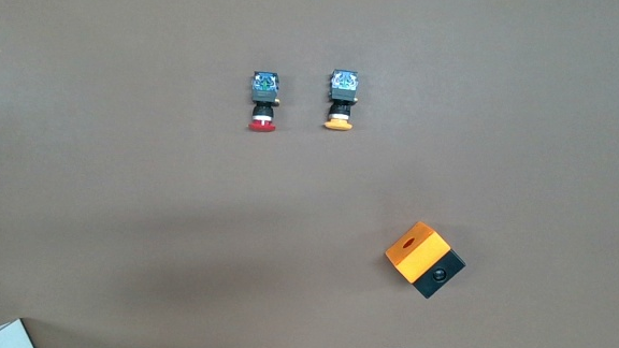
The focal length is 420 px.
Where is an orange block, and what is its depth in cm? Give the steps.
Location: (419, 248)
Edges: (397, 269), (437, 233)
Span in the image = √((437 − 397)² + (269 − 233)²) = 54 px
Real span ≈ 7.1 cm
Depth = focal length × real span ÷ span in the image = 420 × 7.1 ÷ 54 = 55.2 cm
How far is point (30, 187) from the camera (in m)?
0.63
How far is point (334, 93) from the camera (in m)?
0.57
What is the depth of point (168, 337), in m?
0.66
